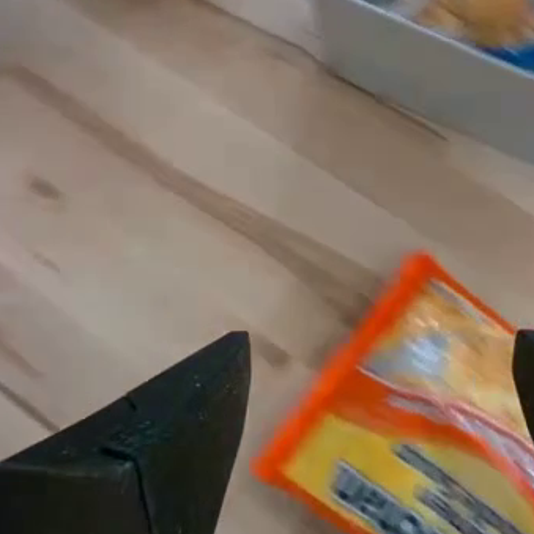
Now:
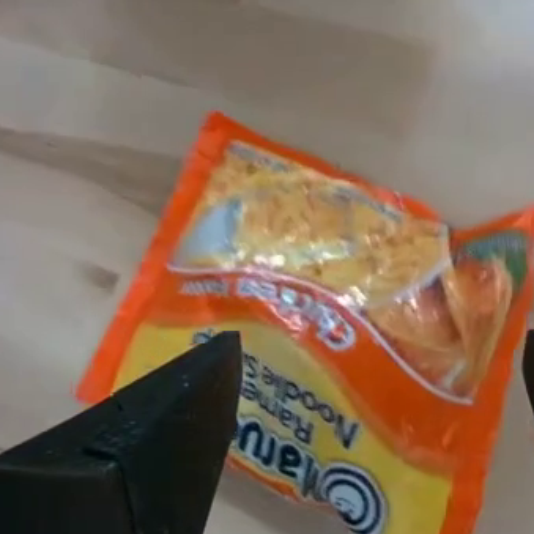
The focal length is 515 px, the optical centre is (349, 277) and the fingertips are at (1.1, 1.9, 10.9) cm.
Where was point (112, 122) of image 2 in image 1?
[309, 213]
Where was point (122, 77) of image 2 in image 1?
[324, 179]
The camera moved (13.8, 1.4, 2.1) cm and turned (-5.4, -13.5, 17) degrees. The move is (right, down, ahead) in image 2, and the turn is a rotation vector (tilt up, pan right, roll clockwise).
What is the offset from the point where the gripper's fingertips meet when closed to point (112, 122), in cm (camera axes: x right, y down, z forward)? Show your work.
In image 1: (309, 213)
Lens distortion: small
Corrected for the turn = (309, 213) rotated by (5.4, 13.5, -17) degrees = (405, 160)
Disparity in x = 405 - 112 = 293 px
Pixels from centre = 405 - 349 = 56 px
Depth = (focal length * move right - pixels from centre * move ahead) / disparity = (515 * 13.8 - 56 * 2.1) / 293 = (7107 - 117.6) / 293 = 6989.4 / 293 = 23.9 cm
Right of the camera = (x - centre x) * depth / focal length = (112 - 349) * 23.9 / 515 = -11.0 cm
Down from the camera = (y - centre y) * depth / focal length = (122 - 277) * 23.9 / 515 = -7.2 cm
From the fingertips = (right, down, depth) - fingertips = (-11.0, -7.2, 23.9) - (1.1, 1.9, 10.9) = (-12.1, -9.1, 13.0) cm
Would the fingertips close on that exact spot? no
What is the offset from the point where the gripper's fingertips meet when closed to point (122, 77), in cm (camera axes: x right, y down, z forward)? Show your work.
In image 1: (324, 179)
Lens distortion: small
Corrected for the turn = (324, 179) rotated by (5.4, 13.5, -17) degrees = (409, 121)
Disparity in x = 409 - 122 = 287 px
Pixels from centre = 409 - 349 = 60 px
Depth = (focal length * move right - pixels from centre * move ahead) / disparity = (515 * 13.8 - 60 * 2.1) / 287 = (7107 - 126) / 287 = 6981 / 287 = 24.3 cm
Right of the camera = (x - centre x) * depth / focal length = (122 - 349) * 24.3 / 515 = -10.7 cm
Down from the camera = (y - centre y) * depth / focal length = (77 - 277) * 24.3 / 515 = -9.4 cm
From the fingertips = (right, down, depth) - fingertips = (-10.7, -9.4, 24.3) - (1.1, 1.9, 10.9) = (-11.8, -11.3, 13.4) cm
Would the fingertips close on that exact spot? no
